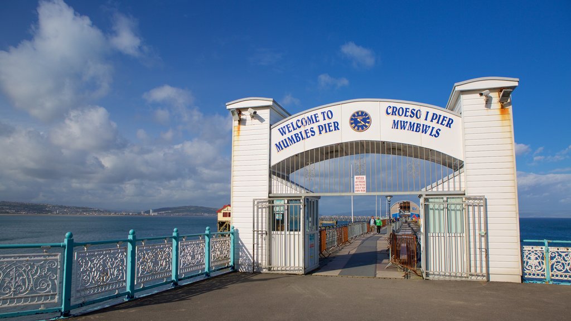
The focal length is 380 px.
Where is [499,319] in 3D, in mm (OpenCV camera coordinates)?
(3746, 2779, 6645)

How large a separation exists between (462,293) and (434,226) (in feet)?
7.23

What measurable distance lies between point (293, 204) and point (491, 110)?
20.1ft

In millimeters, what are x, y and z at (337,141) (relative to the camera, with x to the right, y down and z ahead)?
(1569, -579, 11414)

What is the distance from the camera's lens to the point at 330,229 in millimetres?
18719

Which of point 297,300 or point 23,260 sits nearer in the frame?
point 23,260

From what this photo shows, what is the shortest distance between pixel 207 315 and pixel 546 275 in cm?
858

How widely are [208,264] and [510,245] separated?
26.3 ft

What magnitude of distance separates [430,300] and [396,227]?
19990 millimetres

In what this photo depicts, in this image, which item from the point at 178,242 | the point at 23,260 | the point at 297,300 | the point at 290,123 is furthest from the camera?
the point at 290,123

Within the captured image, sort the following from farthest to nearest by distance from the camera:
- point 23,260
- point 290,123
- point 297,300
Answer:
point 290,123, point 297,300, point 23,260

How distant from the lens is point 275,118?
41.4 feet

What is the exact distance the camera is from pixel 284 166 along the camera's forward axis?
12.2m

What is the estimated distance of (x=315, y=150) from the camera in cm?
1188

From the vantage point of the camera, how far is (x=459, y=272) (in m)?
10.0

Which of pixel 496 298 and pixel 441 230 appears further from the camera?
pixel 441 230

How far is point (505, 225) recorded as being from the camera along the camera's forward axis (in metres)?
9.88

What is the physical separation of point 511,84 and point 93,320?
1103 centimetres

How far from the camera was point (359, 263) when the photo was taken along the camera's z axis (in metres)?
13.6

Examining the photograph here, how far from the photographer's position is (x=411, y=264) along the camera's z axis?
1166cm

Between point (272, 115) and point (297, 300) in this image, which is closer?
point (297, 300)

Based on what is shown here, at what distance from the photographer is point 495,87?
10.3 metres

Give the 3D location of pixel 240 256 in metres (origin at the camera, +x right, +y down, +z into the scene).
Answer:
(-1.40, 2.97, 11.80)
